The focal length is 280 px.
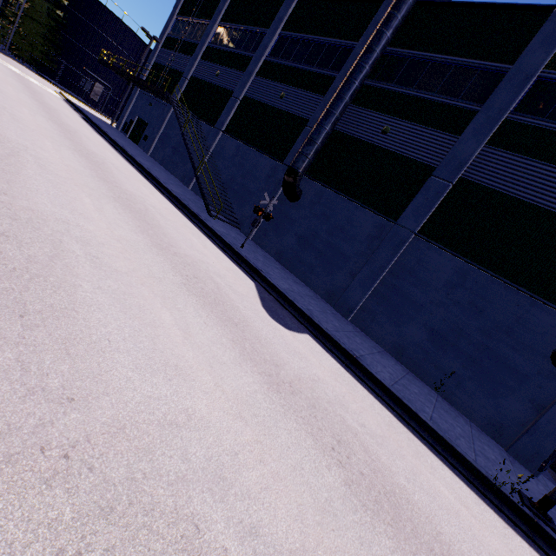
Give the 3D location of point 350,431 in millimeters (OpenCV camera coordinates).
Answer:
(1372, 2900, 5258)

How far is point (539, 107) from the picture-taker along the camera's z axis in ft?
35.9

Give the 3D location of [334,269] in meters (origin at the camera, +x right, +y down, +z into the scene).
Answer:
(2.87, -0.42, 14.24)

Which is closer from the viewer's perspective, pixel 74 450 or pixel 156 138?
pixel 74 450

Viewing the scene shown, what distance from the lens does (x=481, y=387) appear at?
10336 mm

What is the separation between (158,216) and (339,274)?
866 cm

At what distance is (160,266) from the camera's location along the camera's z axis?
262 inches

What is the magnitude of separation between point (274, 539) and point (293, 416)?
1934 millimetres

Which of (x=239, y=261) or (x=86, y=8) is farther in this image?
(x=86, y=8)

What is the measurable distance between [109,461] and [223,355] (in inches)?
101

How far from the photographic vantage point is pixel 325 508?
3.37 m

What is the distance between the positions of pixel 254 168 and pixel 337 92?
6700 mm

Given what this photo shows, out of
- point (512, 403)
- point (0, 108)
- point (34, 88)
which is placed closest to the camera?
point (512, 403)

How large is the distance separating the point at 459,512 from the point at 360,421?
214 cm

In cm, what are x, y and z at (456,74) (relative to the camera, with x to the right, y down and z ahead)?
(822, -938, 1280)

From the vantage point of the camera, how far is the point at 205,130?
2202 cm

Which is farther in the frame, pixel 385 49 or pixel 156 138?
pixel 156 138

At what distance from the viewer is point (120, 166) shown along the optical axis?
14.6m

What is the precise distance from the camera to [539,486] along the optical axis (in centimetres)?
837

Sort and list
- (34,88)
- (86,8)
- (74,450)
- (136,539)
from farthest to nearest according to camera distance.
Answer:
(86,8), (34,88), (74,450), (136,539)

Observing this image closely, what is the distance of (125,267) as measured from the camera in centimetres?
561

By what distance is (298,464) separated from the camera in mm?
3738

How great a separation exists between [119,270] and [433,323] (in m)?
11.5
